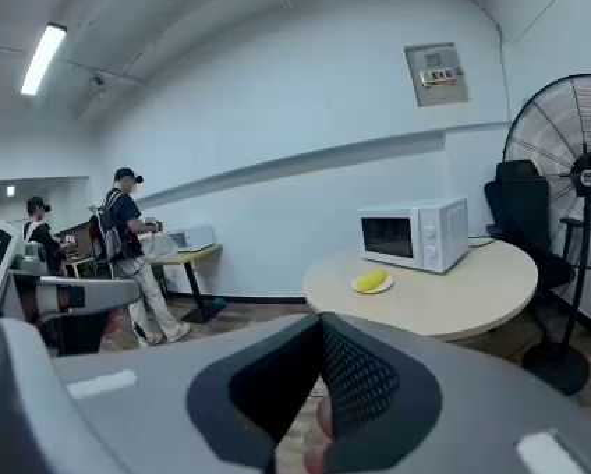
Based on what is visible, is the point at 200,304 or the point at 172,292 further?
the point at 172,292

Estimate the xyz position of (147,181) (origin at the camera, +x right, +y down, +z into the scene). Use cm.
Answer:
(-200.3, -68.2, 249.5)

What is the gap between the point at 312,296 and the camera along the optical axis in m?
0.769

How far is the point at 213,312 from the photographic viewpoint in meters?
2.291

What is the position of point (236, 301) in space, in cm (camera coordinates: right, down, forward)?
(-72.7, 79.3, 253.5)

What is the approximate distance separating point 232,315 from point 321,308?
6.099 feet

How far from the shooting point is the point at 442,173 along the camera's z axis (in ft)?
4.771

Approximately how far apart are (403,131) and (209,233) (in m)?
2.198

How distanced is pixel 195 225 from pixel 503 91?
3.396 metres

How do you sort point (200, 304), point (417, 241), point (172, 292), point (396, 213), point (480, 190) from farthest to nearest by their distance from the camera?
point (172, 292) → point (200, 304) → point (480, 190) → point (396, 213) → point (417, 241)

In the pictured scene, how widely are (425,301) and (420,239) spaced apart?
0.244m

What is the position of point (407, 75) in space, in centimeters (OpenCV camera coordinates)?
(87.3, -128.1, 123.8)

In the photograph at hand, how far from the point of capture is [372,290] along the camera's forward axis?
0.689 meters

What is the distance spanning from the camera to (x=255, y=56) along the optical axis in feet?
5.300

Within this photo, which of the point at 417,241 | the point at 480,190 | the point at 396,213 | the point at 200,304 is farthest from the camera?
the point at 200,304

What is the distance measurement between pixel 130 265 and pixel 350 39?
2.757 meters

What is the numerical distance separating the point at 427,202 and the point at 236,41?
2403mm

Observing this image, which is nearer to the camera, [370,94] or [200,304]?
[370,94]

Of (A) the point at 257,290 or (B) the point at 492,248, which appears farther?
(A) the point at 257,290

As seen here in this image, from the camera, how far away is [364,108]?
4.696 ft

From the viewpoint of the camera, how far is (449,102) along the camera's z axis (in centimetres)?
118.3

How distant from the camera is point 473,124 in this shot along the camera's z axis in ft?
3.790

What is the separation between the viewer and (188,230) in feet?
6.781
